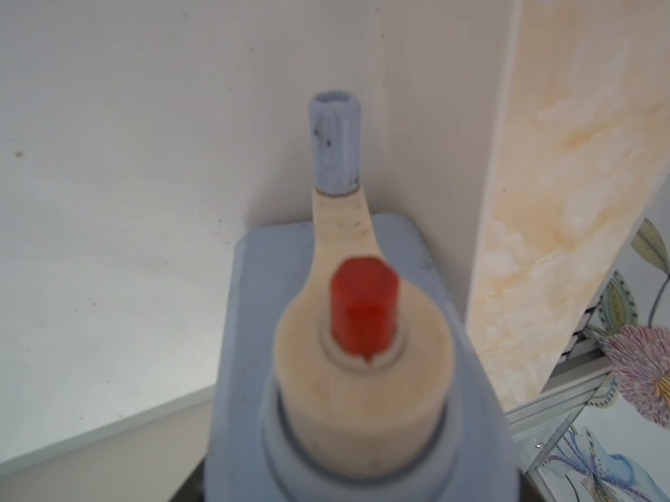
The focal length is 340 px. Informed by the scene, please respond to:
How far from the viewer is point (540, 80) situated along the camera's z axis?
4.07 inches

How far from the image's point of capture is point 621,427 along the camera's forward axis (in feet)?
1.052

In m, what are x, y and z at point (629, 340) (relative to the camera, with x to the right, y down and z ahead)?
(0.258, 0.073, 0.285)

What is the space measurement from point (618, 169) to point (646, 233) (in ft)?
0.514

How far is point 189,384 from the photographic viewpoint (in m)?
0.144

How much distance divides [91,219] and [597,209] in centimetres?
19.3

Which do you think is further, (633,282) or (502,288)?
(633,282)

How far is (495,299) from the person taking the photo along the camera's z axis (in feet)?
0.571

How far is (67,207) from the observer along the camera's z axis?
90mm

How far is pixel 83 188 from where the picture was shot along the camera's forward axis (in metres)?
0.088

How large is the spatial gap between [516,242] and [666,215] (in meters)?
0.172

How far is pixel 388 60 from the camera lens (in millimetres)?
87

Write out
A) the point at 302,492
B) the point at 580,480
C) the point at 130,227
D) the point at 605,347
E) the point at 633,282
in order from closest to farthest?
the point at 302,492 → the point at 130,227 → the point at 633,282 → the point at 605,347 → the point at 580,480

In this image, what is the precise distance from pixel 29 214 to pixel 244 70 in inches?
2.46

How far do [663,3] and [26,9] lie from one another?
0.164 meters

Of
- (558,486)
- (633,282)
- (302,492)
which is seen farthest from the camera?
(558,486)

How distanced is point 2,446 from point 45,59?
140mm

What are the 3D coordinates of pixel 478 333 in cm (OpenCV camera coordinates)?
(8.2, 4.3, 19.1)

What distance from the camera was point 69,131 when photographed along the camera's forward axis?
0.080 m

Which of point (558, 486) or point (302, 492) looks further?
point (558, 486)

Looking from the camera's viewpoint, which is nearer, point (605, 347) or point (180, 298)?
point (180, 298)

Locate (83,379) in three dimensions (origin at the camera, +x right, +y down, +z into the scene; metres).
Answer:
(-0.088, 0.042, 0.126)

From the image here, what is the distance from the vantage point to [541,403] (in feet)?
1.010
